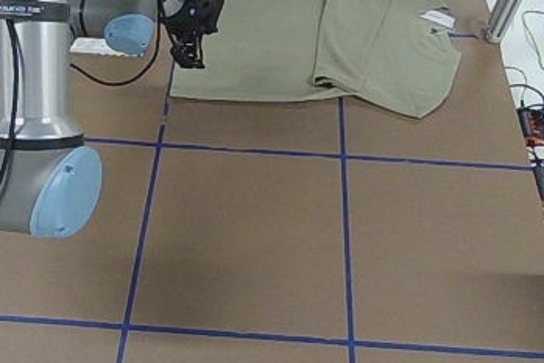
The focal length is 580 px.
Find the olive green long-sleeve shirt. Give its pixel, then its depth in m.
(381, 33), 1.453 m
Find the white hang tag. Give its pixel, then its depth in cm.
(432, 14), 148.7 cm
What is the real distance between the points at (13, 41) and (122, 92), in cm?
68.0
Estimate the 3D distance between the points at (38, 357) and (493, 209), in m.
0.908
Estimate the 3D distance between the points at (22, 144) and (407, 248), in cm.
75.4
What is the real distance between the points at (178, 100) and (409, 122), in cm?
52.4
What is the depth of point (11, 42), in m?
0.661
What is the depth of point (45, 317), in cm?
103.1
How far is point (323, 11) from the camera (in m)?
1.488
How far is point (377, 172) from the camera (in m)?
1.217
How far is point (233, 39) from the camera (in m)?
1.438
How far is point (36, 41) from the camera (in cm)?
66.3
